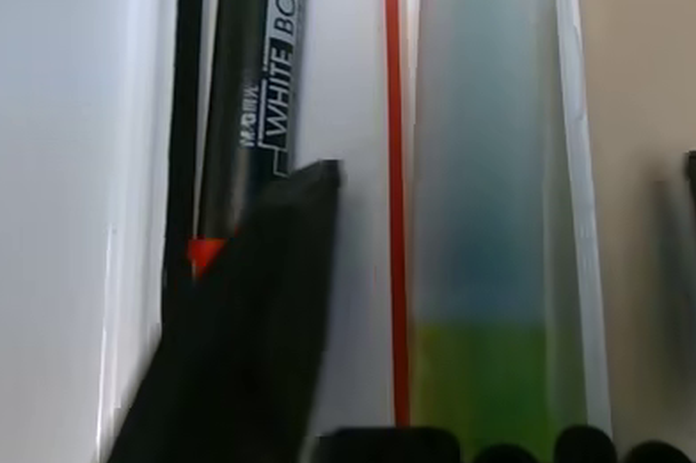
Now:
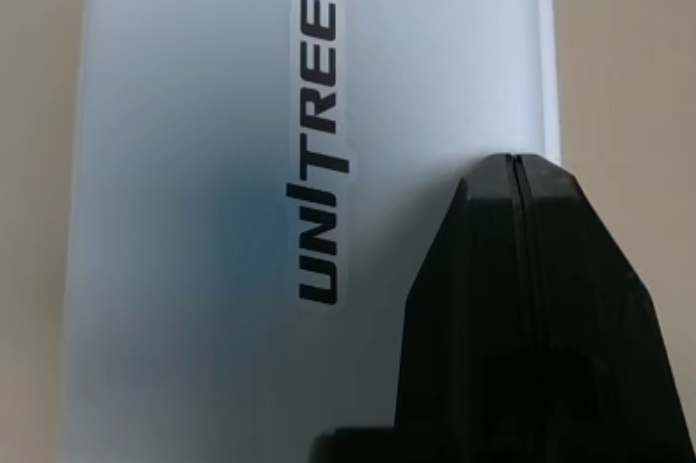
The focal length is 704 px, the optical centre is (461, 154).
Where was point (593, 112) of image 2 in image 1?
[620, 18]
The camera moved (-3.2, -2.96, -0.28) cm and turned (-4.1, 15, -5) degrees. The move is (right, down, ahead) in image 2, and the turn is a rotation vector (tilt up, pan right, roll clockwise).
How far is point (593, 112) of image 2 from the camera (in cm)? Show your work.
In image 1: (620, 18)
Lens distortion: small
Without the rotation = (620, 18) rotated by (4.1, -15, 5) degrees = (447, -25)
Disparity in x = 447 − 593 = -146 px
Pixels from centre = 447 − 461 = -14 px
Depth = (focal length × move right − pixels from centre × move ahead) ÷ disparity = (704 × (-3.2) − (-14) × (-0.28)) ÷ (-146) = (-2252.8 − 3.92) ÷ (-146) = -2256.72 ÷ (-146) = 15.5 cm
